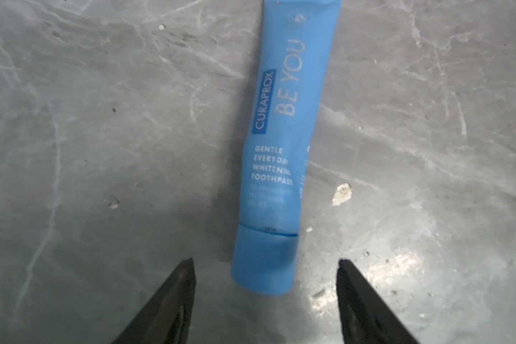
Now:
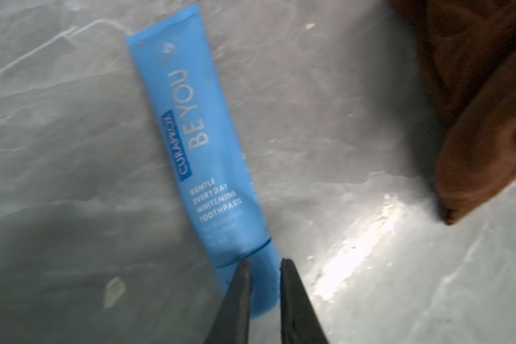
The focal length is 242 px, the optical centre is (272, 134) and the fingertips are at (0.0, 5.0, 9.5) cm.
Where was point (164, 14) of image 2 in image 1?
out of view
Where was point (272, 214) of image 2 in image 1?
[480, 194]
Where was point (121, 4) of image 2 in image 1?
out of view
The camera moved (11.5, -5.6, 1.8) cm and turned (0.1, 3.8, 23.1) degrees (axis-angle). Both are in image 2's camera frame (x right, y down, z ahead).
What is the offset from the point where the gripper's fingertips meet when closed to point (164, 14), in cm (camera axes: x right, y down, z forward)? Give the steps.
In image 1: out of view, so can't triangulate
Depth ≈ 15.0 cm
Right of the camera ≈ -6.7 cm
Down from the camera ≈ -7.0 cm
Offset = (right, down, depth) − fingertips = (-6.7, -7.0, 15.0) − (0.0, 5.0, 9.5) = (-6.7, -12.0, 5.5) cm
Between the fingers? no
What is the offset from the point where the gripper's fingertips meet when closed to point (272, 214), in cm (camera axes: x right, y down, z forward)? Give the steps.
In image 1: (480, 194)
Lens distortion: small
Corrected for the turn = (480, 194) rotated by (-0.1, -3.8, -23.1) degrees = (460, 112)
Shift in x = 460 − 272 = 188 px
Pixels from centre = 460 − 272 = 188 px
Depth = (focal length × move right − pixels from centre × move ahead) / shift = (242 × 11.5 − 188 × 1.8) / 188 = (2783 − 338.4) / 188 = 2444.6 / 188 = 13.0 cm
Right of the camera ≈ 0.0 cm
Down from the camera ≈ 4.0 cm
Offset = (right, down, depth) − fingertips = (0.0, 4.0, 13.0) − (0.0, 5.0, 9.5) = (0.0, -1.0, 3.5) cm
Between the fingers? no
